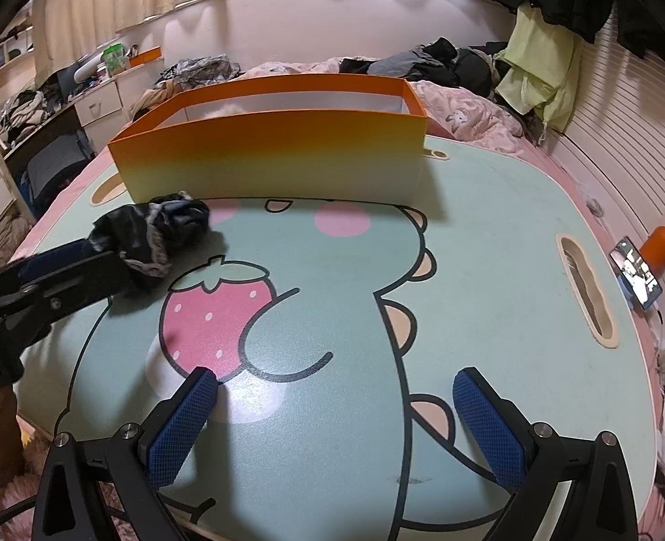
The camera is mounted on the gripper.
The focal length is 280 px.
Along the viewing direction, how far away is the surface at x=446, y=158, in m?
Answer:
About 0.24 m.
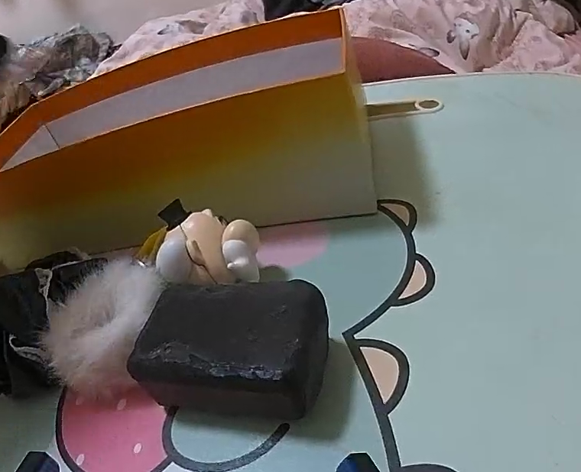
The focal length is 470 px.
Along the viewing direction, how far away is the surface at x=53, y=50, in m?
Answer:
About 1.28 m.
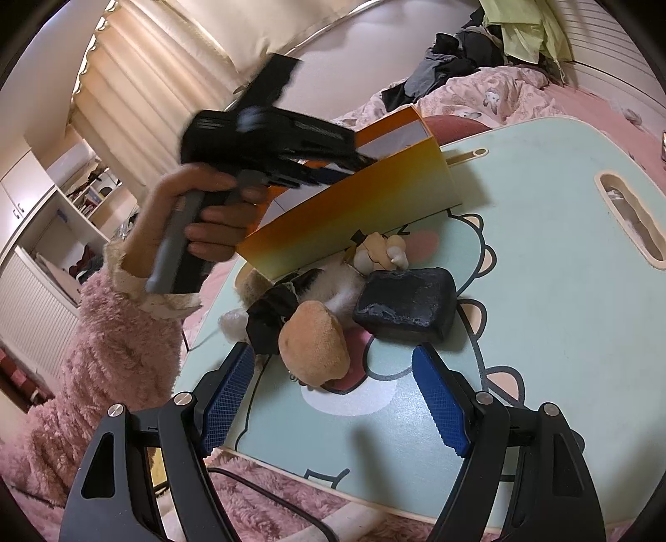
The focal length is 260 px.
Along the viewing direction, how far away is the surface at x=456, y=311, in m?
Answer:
About 0.14 m.
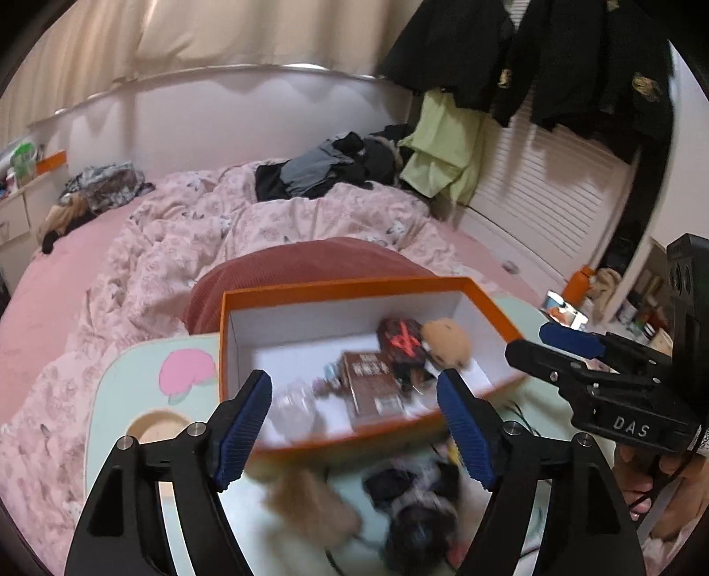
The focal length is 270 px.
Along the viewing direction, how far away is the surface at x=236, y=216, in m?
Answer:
About 0.61 m.
